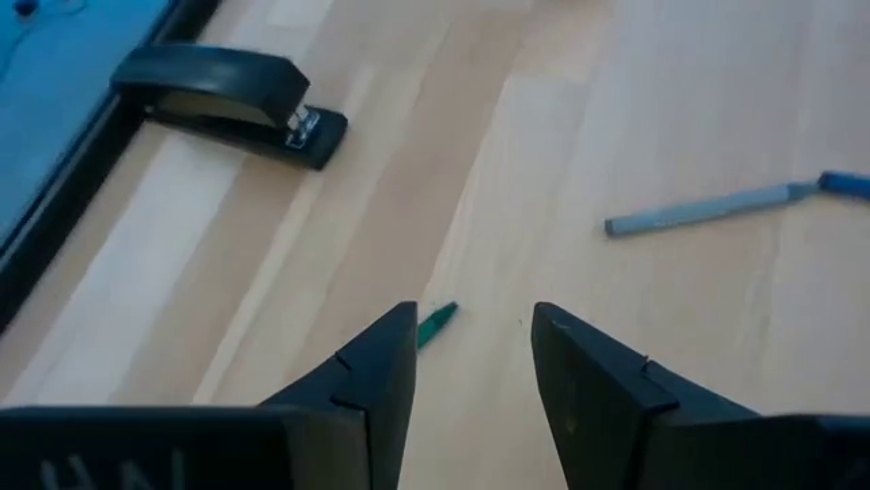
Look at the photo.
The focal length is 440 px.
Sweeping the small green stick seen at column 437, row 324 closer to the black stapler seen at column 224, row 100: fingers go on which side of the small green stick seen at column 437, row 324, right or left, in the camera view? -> right
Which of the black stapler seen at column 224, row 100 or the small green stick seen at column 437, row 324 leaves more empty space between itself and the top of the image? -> the small green stick
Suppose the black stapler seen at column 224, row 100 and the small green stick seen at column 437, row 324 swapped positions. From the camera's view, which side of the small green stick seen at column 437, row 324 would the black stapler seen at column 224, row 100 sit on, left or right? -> right
